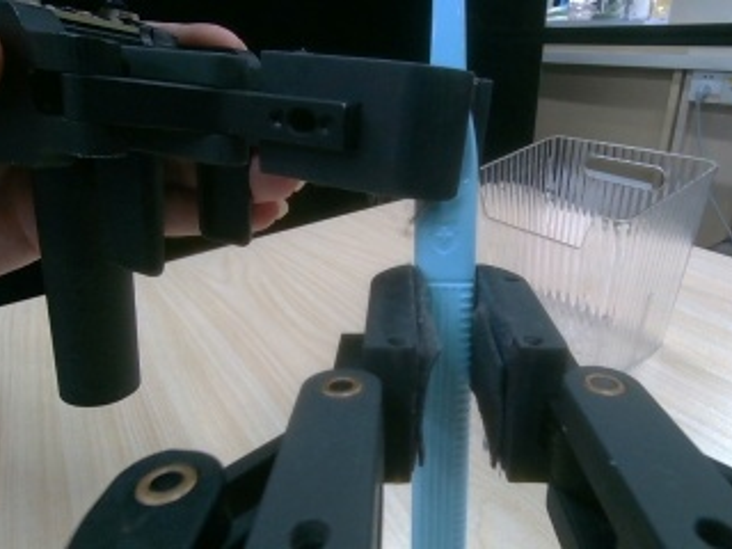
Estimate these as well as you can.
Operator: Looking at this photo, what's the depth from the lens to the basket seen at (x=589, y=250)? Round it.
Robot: 0.24 m
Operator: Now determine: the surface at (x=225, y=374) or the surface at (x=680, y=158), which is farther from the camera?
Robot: The surface at (x=225, y=374)
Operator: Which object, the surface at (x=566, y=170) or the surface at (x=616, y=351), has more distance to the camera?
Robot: The surface at (x=566, y=170)
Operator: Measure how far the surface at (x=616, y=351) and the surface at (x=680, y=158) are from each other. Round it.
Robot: 0.11 m
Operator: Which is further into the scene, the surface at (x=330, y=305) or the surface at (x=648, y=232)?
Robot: The surface at (x=330, y=305)
